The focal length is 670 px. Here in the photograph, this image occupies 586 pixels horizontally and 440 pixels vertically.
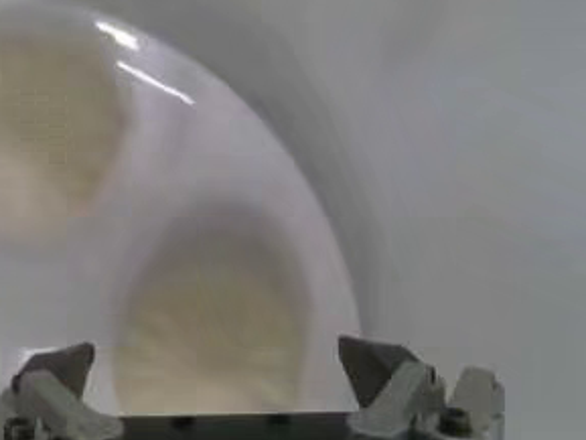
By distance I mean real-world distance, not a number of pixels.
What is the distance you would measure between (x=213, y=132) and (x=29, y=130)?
7.9 cm

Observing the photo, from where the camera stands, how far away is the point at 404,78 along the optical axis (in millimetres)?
336

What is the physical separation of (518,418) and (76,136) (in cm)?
24.6

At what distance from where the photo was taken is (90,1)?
0.294 m

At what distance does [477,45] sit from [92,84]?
196 mm

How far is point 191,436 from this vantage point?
154 mm

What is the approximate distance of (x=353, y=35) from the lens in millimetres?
330

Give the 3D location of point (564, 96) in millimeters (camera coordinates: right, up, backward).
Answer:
(136, 63, -361)

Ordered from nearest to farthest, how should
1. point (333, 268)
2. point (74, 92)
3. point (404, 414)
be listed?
1. point (404, 414)
2. point (74, 92)
3. point (333, 268)

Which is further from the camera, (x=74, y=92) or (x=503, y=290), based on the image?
(x=503, y=290)

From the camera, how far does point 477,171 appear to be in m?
0.343

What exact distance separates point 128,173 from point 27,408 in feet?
0.464

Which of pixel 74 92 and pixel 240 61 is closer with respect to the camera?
pixel 74 92

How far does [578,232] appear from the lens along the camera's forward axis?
1.170ft

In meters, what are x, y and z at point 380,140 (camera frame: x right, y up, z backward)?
(0.040, 0.038, -0.330)

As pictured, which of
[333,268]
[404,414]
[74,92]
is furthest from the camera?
[333,268]

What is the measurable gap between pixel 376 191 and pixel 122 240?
0.402 ft

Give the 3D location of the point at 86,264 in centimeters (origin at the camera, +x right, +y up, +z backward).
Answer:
(-9.0, -1.9, -28.0)

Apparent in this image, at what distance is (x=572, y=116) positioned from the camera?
0.361 meters

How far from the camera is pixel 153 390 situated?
0.285 m

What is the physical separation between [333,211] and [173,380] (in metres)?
0.107

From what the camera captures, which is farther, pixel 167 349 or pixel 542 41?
pixel 542 41

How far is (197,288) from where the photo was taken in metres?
0.292
